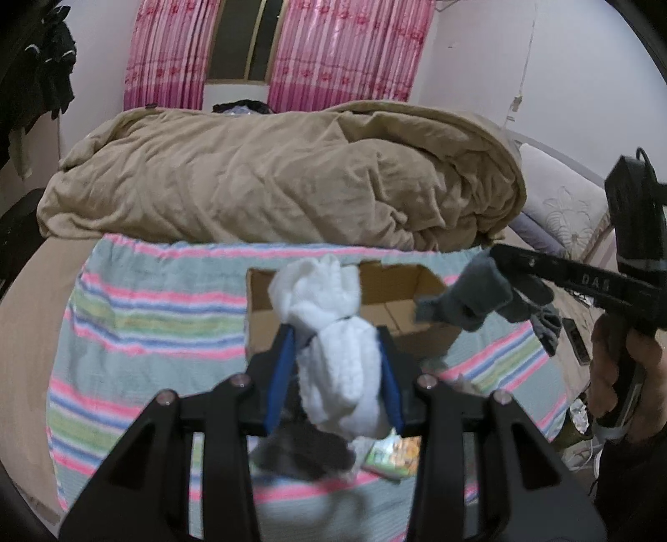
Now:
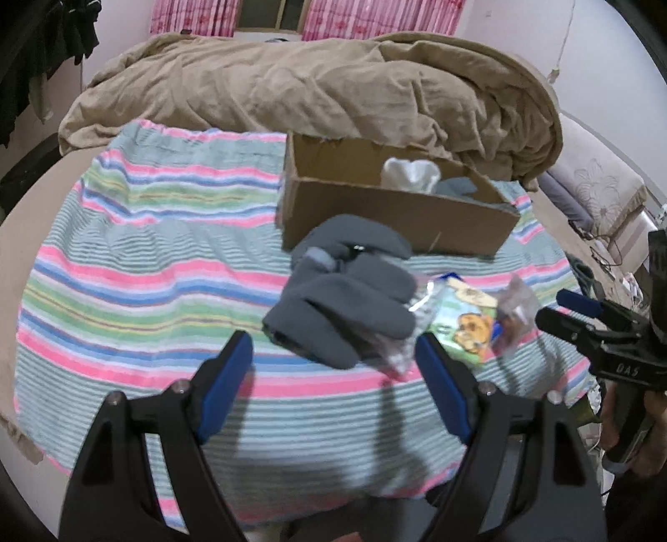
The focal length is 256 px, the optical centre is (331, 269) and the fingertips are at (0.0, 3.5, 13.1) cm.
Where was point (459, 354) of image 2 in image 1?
[392, 471]
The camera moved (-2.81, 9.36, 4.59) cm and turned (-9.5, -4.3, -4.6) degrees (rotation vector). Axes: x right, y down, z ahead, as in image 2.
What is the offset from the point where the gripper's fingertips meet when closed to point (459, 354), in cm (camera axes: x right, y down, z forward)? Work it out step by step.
Same point in image 1: (392, 471)
Lens distortion: large, but it mostly cancels out here
With the camera's turn undone = (392, 471) rotated by (9.5, 4.3, 4.6) degrees = (392, 417)
Shift in x = 392 - 459 = -67 px
Pixels from centre = 392 - 331 = 61 px
Depth = (focal length * move right - pixels from centre * move ahead) / shift = (256 * (-2.81) - 61 * 4.59) / (-67) = (-719.36 - 279.99) / (-67) = -999.35 / (-67) = 14.9 cm
Right of the camera ~ 8.5 cm
Down from the camera ~ 5.7 cm
Offset = (right, down, depth) - fingertips = (8.5, 5.7, 14.9) - (0.0, 3.5, 13.1) = (8.5, 2.2, 1.8) cm
Between the fingers? no
